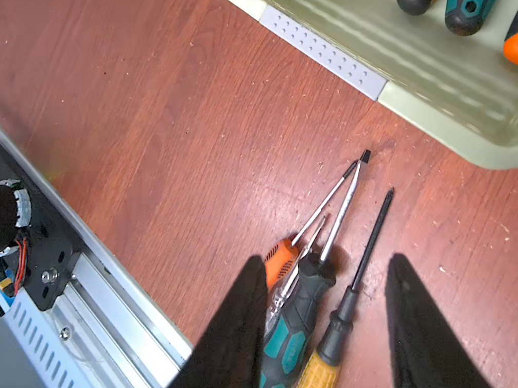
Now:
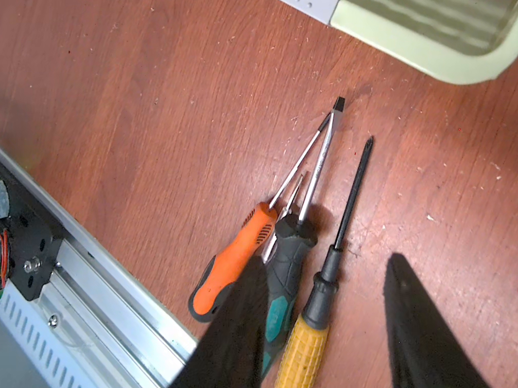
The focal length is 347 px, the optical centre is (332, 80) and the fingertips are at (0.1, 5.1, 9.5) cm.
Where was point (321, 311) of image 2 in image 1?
[335, 348]
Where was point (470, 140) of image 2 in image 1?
[483, 202]
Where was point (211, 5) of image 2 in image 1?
[249, 48]
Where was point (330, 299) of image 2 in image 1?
[344, 338]
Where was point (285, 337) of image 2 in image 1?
[299, 370]
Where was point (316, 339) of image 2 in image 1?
[330, 375]
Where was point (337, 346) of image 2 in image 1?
[347, 383]
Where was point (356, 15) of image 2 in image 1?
[398, 94]
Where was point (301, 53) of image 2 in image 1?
[331, 103]
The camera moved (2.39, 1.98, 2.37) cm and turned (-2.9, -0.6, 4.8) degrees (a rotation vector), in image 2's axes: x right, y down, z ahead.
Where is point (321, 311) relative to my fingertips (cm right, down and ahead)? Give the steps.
Match in image 1: (335, 348)
Lens distortion: small
With the camera's turn undone = (335, 348) rotated by (2.9, 0.6, -4.8) degrees = (359, 320)
Parallax in x = 359 − 321 = 38 px
Pixels from centre = 359 − 332 = 27 px
Depth = (focal length × move right − pixels from centre × move ahead) ÷ parallax = (347 × 2.39 − 27 × 2.37) ÷ 38 = (829.33 − 63.99) ÷ 38 = 765.34 ÷ 38 = 20.1 cm
Right of the camera ≈ -0.6 cm
Down from the camera ≈ 12.5 cm
Offset = (right, down, depth) − fingertips = (-0.6, 12.5, 20.1) − (0.1, 5.1, 9.5) = (-0.7, 7.4, 10.6) cm
Is that point where the fingertips would close? no
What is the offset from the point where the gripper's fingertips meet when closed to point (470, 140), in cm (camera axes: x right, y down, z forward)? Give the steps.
Match in image 1: (483, 202)
Lens distortion: small, but non-square pixels can throw off triangulation
Depth ≈ 19.0 cm
Right of the camera ≈ 7.6 cm
Down from the camera ≈ 3.0 cm
Offset = (right, down, depth) − fingertips = (7.6, 3.0, 19.0) − (0.1, 5.1, 9.5) = (7.5, -2.1, 9.5) cm
Is that point where the fingertips would close? no
